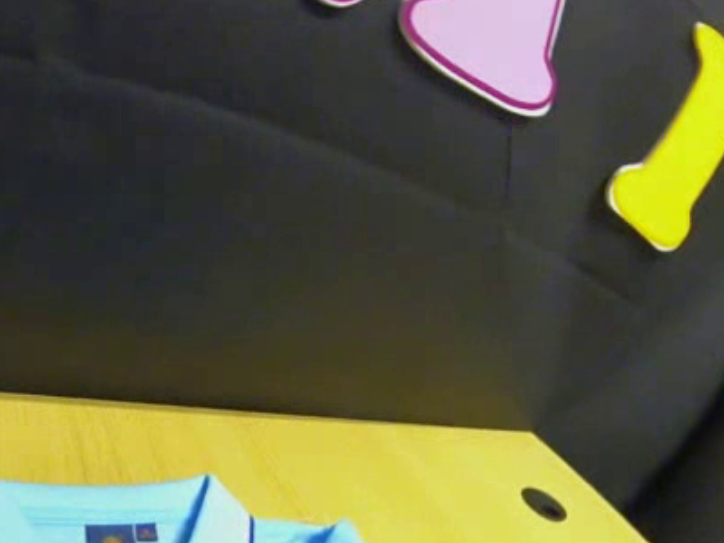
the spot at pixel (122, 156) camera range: 28 cm.
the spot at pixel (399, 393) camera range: 49 cm.
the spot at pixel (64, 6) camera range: 22 cm.
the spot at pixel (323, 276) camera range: 38 cm.
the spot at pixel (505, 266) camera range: 45 cm.
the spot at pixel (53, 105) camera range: 24 cm.
